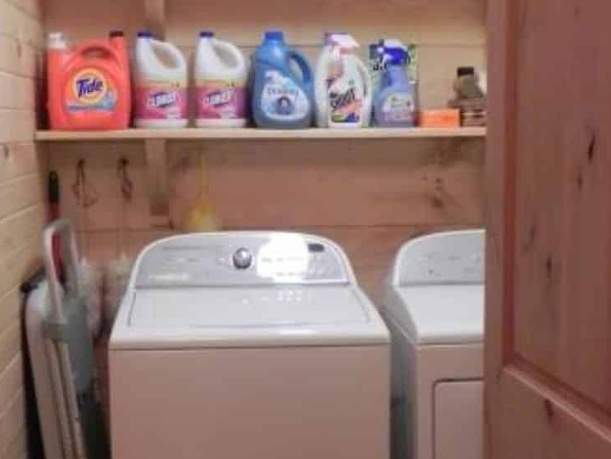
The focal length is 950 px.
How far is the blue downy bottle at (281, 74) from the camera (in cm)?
260.7
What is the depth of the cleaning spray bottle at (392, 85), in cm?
266.2
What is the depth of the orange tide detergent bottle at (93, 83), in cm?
256.4
